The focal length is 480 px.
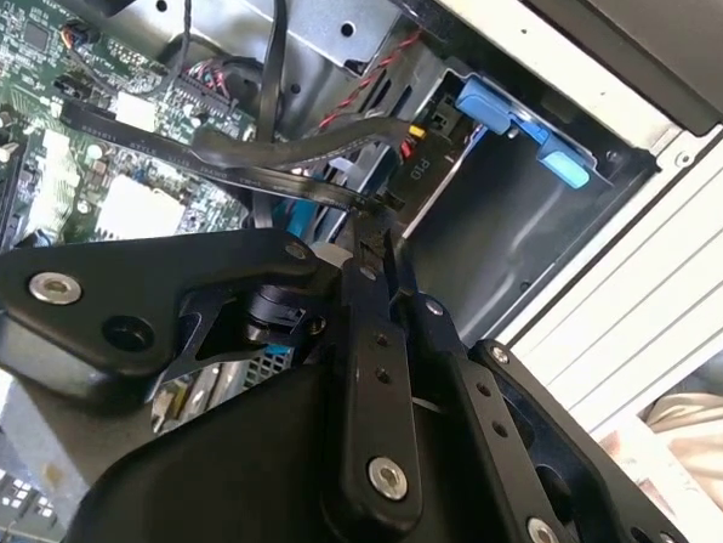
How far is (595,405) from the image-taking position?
0.432 meters

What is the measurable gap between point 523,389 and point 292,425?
0.185ft

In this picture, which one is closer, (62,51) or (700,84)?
(700,84)

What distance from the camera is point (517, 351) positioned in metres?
0.396

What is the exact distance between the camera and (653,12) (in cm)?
11.6

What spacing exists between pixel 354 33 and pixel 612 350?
34.0cm

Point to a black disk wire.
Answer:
(316,186)

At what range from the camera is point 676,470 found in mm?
601

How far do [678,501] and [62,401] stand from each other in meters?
0.698

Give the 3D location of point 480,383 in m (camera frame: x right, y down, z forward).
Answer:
(0.023, 0.022, 0.093)

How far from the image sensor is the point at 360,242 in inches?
5.17

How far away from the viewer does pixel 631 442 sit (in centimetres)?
64.4

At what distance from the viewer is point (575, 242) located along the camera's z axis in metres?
0.160

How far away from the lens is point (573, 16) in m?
0.116

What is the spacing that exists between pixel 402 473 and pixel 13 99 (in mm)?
311

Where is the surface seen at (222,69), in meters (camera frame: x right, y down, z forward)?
(-0.074, -0.107, 0.251)

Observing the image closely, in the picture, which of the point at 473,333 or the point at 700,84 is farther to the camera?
the point at 473,333

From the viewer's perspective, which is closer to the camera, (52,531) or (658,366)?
(52,531)
